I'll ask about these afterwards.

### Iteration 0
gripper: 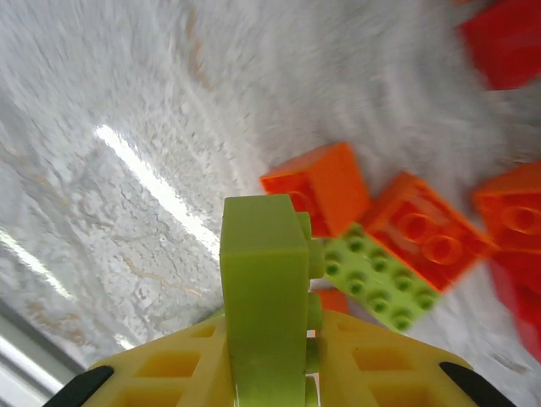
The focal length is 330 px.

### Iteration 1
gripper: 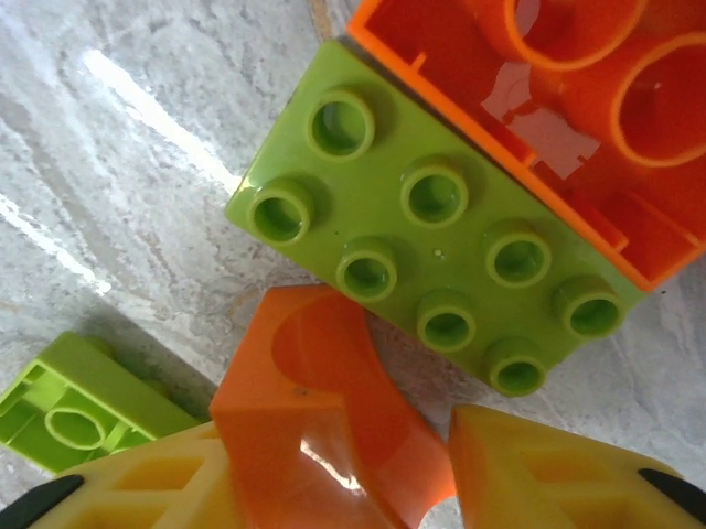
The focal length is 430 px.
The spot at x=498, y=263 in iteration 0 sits 6in from the camera.
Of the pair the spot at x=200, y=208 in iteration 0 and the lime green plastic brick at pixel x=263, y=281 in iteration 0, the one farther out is the spot at x=200, y=208 in iteration 0.
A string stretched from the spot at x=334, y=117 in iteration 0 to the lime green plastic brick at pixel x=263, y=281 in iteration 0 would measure 4in.
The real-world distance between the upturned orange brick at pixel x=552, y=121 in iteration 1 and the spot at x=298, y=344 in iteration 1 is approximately 2in.
